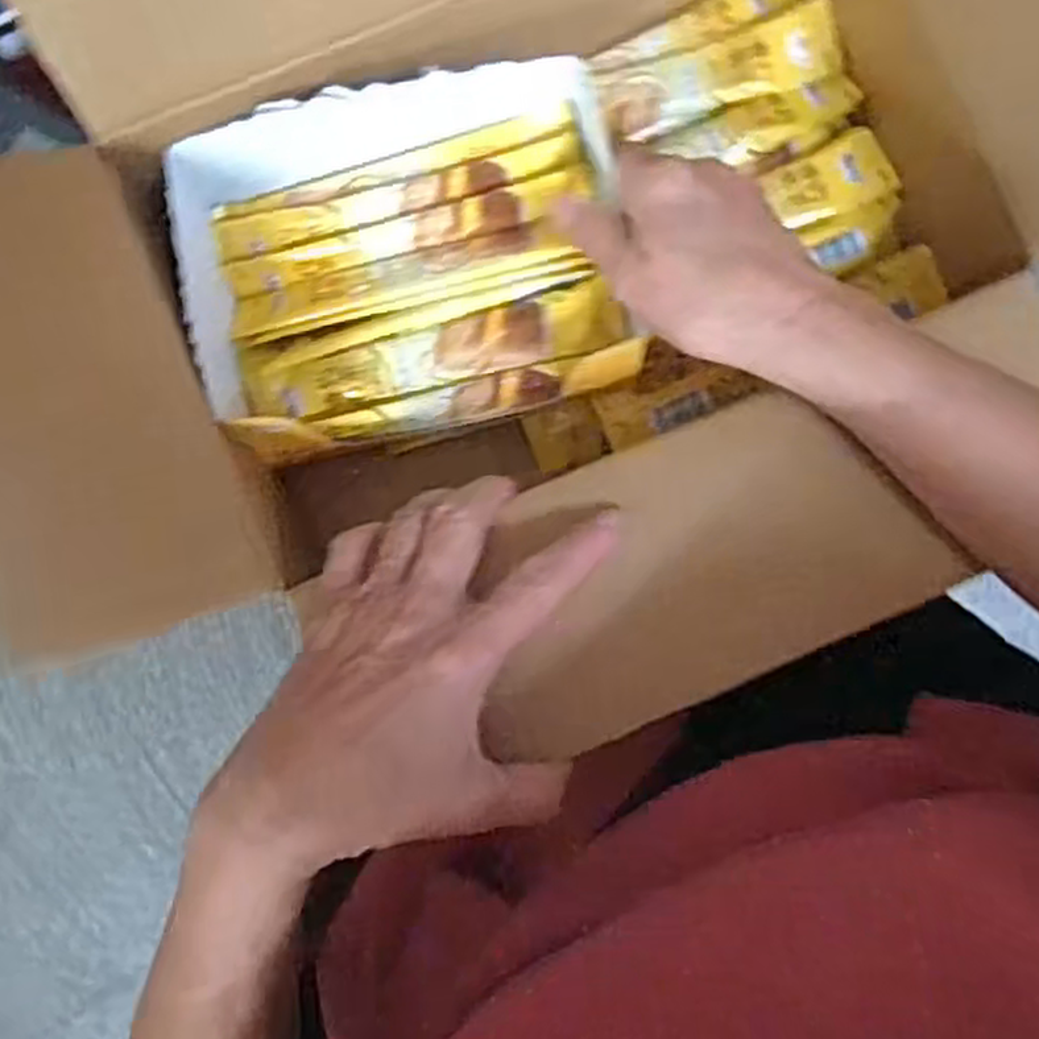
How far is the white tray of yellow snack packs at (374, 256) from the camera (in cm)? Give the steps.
Edges: (172, 248), (613, 168)
True span ≈ 20.3 cm
Span in pixels = √((613 - 172)² + (248 - 168)²) = 448 px
Focal length ≈ 970 px
Depth = focal length × true span / span in pixels = 970 × 20.3 / 448 = 44.0 cm
